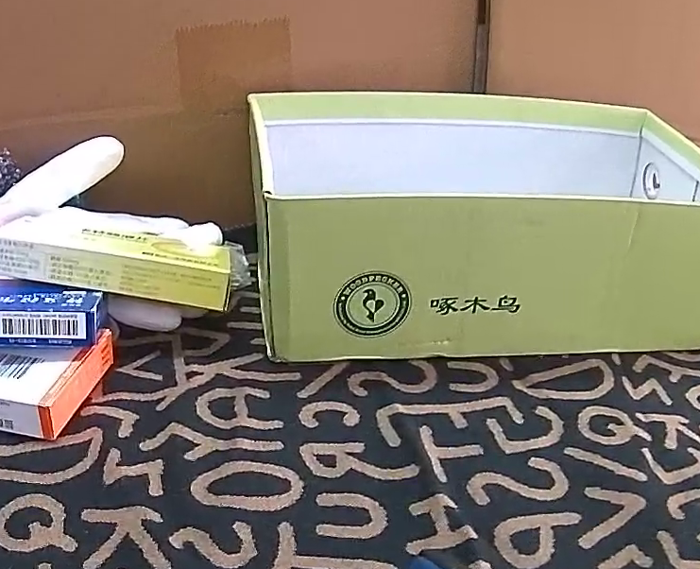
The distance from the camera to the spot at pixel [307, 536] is 239 millimeters.
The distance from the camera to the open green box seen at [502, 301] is 333 millimeters.
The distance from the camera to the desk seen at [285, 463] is 273 millimeters.
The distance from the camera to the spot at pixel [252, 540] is 234 millimeters.
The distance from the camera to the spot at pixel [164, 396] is 305 millimeters.
